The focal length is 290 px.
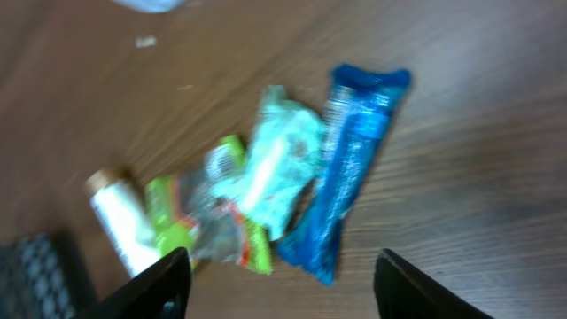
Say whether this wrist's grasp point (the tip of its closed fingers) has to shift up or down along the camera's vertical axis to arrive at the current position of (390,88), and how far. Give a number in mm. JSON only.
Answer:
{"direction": "up", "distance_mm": 84}

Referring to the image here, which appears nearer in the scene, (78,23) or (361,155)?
(361,155)

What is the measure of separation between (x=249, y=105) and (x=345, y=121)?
119 mm

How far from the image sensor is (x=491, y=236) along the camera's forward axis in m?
0.204

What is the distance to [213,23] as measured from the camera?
0.301m

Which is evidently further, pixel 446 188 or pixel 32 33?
pixel 32 33

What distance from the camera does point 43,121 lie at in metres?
0.554

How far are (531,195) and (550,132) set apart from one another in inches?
1.66

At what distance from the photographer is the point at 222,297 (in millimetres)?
368

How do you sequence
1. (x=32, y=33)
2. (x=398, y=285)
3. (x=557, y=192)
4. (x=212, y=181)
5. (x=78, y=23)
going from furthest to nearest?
(x=32, y=33), (x=78, y=23), (x=212, y=181), (x=557, y=192), (x=398, y=285)

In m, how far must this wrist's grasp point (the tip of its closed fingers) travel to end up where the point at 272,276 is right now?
0.243

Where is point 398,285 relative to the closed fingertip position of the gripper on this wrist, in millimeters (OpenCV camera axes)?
(32, -1, -19)

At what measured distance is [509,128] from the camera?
18.9 centimetres

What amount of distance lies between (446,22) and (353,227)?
174mm

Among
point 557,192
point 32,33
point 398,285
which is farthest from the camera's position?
point 32,33

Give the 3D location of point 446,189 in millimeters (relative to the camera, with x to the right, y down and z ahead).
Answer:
(124, 23, 214)

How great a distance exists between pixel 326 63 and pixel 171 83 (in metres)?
0.201

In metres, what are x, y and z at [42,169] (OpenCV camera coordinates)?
(-0.498, 0.024, 0.596)

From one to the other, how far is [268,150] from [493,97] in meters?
0.162

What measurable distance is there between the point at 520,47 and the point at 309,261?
21.1cm

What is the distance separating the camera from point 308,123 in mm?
240

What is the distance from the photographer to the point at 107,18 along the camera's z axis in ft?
1.294

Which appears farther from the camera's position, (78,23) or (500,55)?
(78,23)

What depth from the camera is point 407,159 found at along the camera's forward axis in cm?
22.5

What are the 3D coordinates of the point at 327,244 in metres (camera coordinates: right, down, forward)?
(0.038, 0.070, 0.234)

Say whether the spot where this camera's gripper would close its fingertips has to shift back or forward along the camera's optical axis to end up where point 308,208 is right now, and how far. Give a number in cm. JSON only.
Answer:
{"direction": "forward", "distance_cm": 13.8}

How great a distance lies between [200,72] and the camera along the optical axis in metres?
0.322
